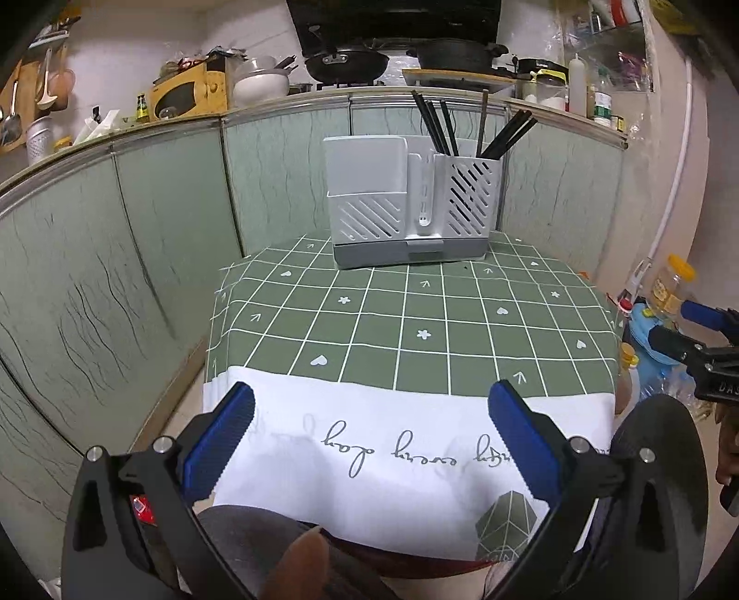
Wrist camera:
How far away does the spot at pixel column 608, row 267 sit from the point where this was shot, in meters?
0.721 meters
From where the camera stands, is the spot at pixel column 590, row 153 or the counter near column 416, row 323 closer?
the counter near column 416, row 323
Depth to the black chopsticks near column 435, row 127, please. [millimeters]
297 millimeters
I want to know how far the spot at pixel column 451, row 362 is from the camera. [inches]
10.2 inches
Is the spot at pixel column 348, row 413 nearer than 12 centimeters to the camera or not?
no
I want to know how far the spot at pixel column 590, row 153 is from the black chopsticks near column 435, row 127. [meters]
0.694 meters
